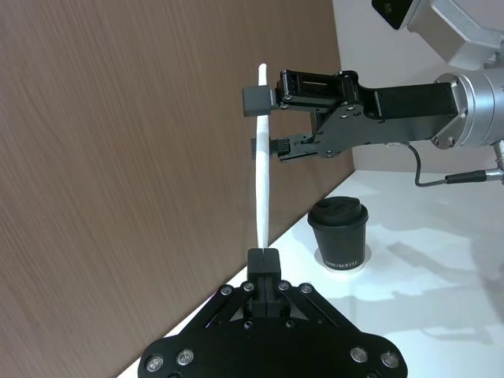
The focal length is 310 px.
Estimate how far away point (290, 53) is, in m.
0.624
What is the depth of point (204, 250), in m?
0.501
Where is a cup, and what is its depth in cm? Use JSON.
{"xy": [341, 237], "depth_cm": 44.8}
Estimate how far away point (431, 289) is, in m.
0.422
